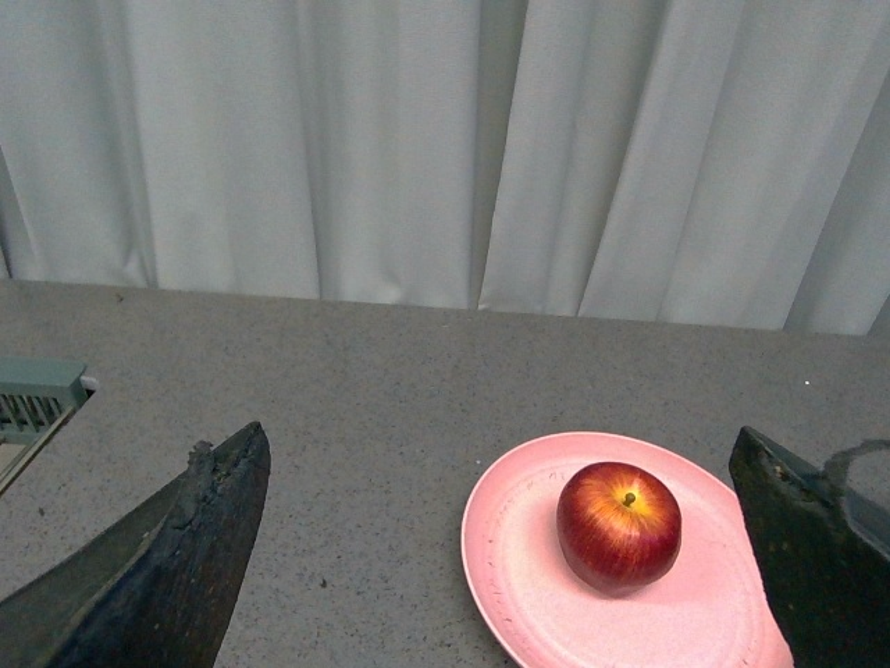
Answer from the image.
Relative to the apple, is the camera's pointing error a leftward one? yes
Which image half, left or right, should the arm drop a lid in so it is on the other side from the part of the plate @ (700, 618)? left
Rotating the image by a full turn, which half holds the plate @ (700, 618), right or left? right
